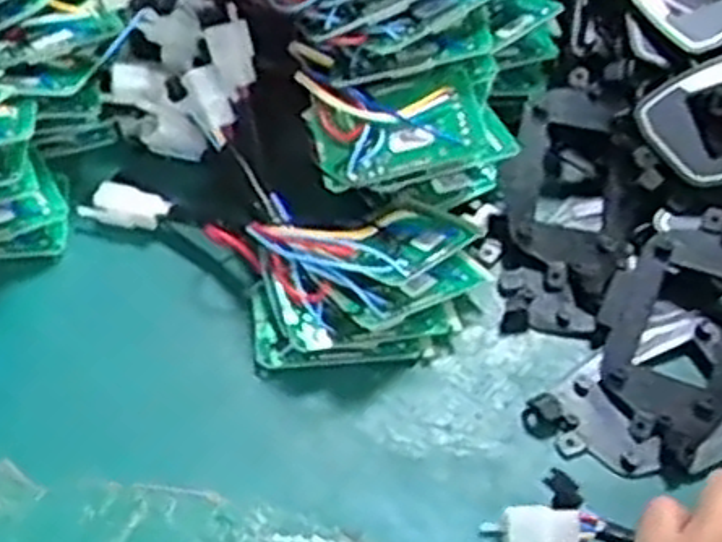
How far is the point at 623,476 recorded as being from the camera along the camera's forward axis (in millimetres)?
457

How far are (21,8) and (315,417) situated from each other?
9.34 inches

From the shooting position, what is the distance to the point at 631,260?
0.513 metres

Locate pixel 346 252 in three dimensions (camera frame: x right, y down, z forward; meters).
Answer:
(-0.006, -0.008, 0.456)

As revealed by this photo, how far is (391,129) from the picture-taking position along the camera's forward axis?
0.468 metres

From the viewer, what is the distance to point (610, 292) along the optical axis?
1.607 ft

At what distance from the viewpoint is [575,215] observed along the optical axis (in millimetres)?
520

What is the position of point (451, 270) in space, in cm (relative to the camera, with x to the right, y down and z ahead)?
(4.3, 0.0, 48.8)

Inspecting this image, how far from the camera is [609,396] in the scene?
0.475 m

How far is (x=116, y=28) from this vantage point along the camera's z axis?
49.9 cm

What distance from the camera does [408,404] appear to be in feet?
1.545

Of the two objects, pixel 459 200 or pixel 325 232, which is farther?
pixel 459 200

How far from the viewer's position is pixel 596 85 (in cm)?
52.5

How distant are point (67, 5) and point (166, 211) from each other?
0.117 metres

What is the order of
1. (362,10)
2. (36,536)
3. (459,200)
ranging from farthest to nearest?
(459,200) > (362,10) > (36,536)

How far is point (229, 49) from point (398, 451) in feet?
0.687

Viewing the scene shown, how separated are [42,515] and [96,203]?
15.3cm

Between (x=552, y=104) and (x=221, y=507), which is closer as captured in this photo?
(x=221, y=507)

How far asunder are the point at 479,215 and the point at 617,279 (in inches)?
3.32

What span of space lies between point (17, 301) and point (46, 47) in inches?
4.74

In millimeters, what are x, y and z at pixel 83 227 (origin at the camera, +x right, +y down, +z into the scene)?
(-137, -21, 512)

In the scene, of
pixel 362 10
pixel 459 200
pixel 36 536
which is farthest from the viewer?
pixel 459 200
